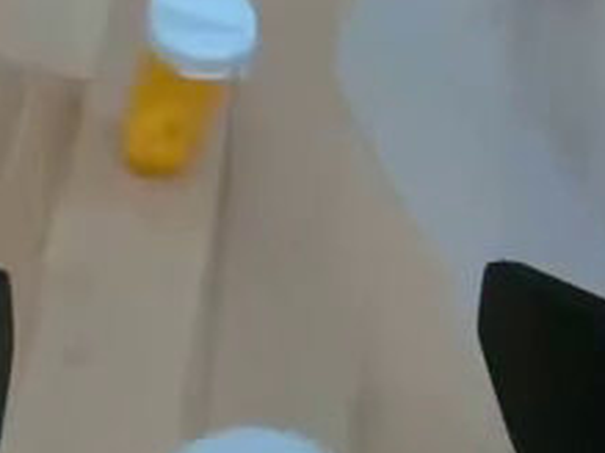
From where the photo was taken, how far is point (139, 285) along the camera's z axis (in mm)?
238

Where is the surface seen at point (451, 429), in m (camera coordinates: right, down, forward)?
(0.038, 0.053, 0.251)

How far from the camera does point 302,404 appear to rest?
24.0cm

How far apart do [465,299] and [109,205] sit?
0.11 m

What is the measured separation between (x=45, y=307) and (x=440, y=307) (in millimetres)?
112

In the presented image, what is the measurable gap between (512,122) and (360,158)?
5.9 cm

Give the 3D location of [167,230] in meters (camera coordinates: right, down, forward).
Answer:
(-0.038, 0.001, 0.248)

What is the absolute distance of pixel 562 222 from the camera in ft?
0.97

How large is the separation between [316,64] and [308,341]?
0.308ft

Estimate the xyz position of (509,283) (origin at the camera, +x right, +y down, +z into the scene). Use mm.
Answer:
(22, 6, 105)

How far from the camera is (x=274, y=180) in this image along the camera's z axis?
267 mm

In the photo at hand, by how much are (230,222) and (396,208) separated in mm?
53

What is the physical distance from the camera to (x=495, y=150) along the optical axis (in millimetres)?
300

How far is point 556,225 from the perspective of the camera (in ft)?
0.96

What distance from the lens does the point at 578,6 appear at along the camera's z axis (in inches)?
13.55

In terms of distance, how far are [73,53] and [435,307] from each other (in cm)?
13.0

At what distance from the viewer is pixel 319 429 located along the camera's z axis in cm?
23.9

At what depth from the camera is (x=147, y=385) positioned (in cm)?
22.8
